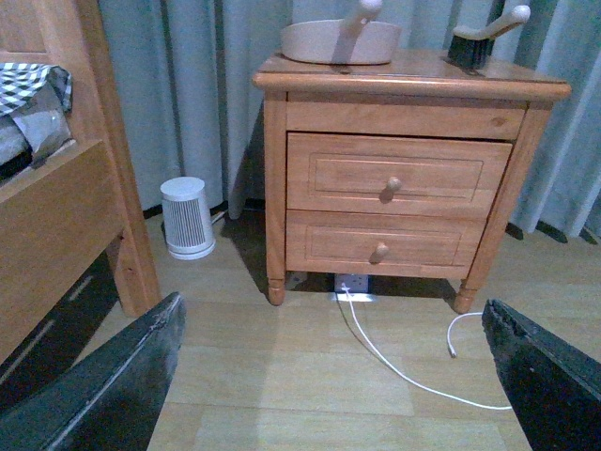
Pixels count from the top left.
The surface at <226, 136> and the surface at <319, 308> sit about 515 millimetres from each other.
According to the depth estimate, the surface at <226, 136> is 1002 millimetres from the camera.
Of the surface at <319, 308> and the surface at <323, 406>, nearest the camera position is the surface at <323, 406>.
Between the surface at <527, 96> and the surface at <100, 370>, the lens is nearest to the surface at <100, 370>.
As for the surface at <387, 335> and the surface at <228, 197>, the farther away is the surface at <228, 197>.
